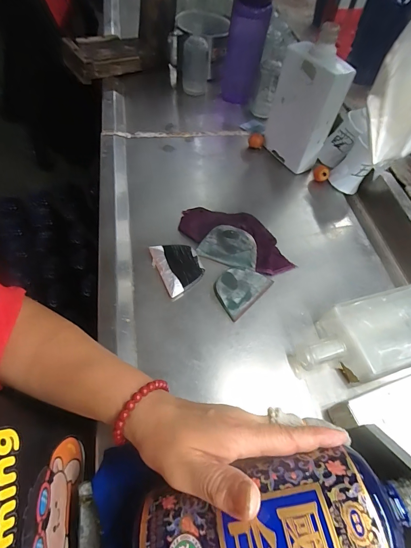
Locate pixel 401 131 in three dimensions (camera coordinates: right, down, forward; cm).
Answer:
(21.3, -15.5, 33.6)

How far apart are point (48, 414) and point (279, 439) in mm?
218

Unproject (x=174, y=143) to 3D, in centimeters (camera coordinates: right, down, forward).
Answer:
(-6.1, -25.2, 59.7)

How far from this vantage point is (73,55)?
0.64m

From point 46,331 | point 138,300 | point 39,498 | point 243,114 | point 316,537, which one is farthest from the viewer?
point 243,114

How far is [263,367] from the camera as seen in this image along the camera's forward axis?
0.37 meters

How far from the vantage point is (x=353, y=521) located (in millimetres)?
179

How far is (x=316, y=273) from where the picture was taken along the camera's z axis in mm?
458

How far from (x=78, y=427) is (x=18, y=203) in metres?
0.98

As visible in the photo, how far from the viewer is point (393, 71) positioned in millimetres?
318

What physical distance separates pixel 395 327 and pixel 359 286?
0.09 m

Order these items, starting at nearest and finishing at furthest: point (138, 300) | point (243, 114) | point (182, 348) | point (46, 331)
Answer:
point (46, 331) < point (182, 348) < point (138, 300) < point (243, 114)

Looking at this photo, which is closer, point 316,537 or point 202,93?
point 316,537

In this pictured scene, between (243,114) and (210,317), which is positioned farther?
(243,114)

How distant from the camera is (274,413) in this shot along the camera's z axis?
0.797ft

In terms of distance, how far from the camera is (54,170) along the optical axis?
126.4 cm

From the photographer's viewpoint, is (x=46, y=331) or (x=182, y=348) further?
(x=182, y=348)

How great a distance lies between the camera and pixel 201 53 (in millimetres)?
643

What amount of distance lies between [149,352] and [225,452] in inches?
6.90

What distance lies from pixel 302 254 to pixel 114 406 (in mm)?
348

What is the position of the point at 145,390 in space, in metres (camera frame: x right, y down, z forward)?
(-0.049, 0.095, 0.252)

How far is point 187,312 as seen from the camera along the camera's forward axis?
401 mm
